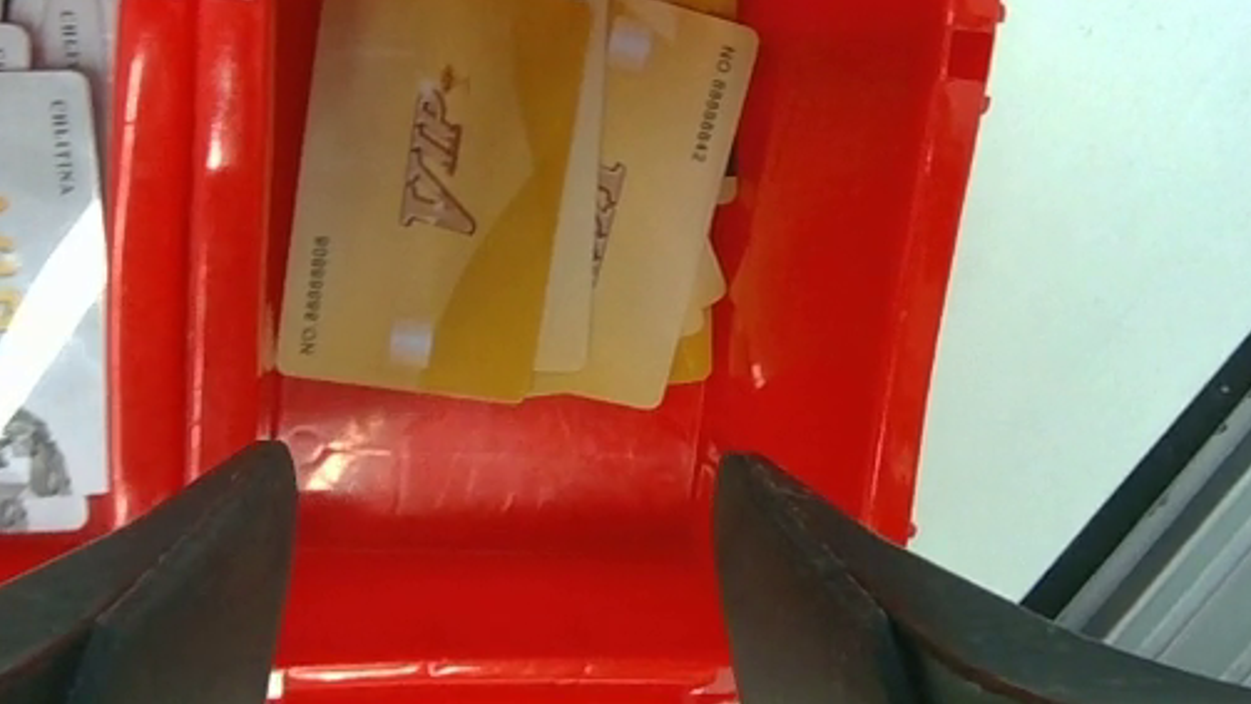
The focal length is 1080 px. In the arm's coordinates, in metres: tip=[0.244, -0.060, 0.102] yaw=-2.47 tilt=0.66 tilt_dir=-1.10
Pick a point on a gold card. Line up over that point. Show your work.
Gold card: at (446, 73)
Where the gripper would land: (443, 331)
Gap right in the image ~ 0.002 m
Gap up in the image ~ 0.054 m
Image right, in the arm's axes = (cos(yaw), sin(yaw)) = (cos(-2.47), sin(-2.47)) = (-0.783, -0.622)
Image up, in the arm's axes = (-sin(yaw), cos(yaw)) = (0.622, -0.783)
Move = gap right * image right + gap up * image up = 0.002 * (-0.783, -0.622) + 0.054 * (0.622, -0.783) = (0.032, -0.044) m
Target = tip + move = (0.244, -0.060) + (0.032, -0.044) = (0.276, -0.104) m
Length of the move = sqrt(0.032**2 + (-0.044)**2) = 0.054 m
Lined up before the move (within 0.02 m)? 0.054 >= 0.02, so no
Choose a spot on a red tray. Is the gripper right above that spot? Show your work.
Red tray: at (503, 560)
Where the gripper would land: (443, 331)
Gap right in the image ~ 0.013 m
Gap up in the image ~ -0.055 m
Image right, in the arm's axes = (cos(yaw), sin(yaw)) = (cos(-2.47), sin(-2.47)) = (-0.783, -0.622)
Image up, in the arm's axes = (-sin(yaw), cos(yaw)) = (0.622, -0.783)
Move = gap right * image right + gap up * image up = 0.013 * (-0.783, -0.622) + (-0.055) * (0.622, -0.783) = (-0.044, 0.035) m
Target = tip + move = (0.244, -0.060) + (-0.044, 0.035) = (0.200, -0.025) m
Length of the move = sqrt((-0.044)**2 + 0.035**2) = 0.056 m
Lined up (within 0.02 m)? 0.056 >= 0.02, so no
